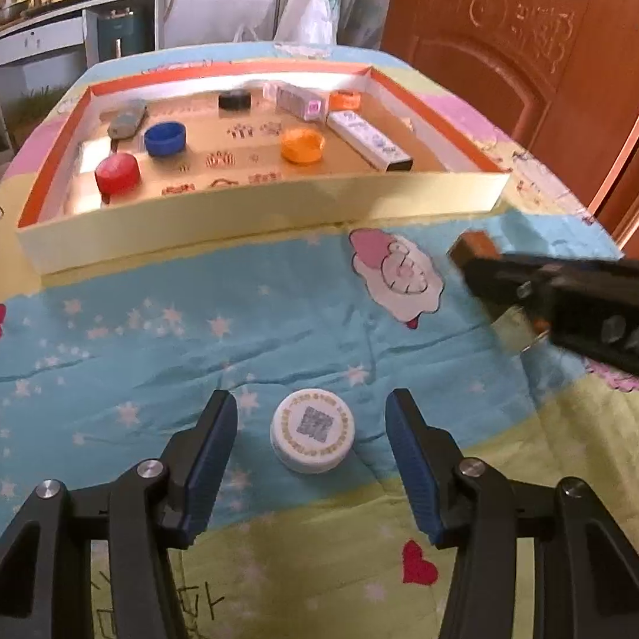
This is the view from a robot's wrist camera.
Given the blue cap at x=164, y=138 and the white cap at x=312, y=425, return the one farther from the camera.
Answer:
blue cap
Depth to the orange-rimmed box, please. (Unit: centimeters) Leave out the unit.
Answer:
15.6
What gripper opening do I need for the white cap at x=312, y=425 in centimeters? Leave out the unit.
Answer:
2.9
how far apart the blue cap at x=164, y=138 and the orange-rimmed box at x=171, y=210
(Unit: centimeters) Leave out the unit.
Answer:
9.9
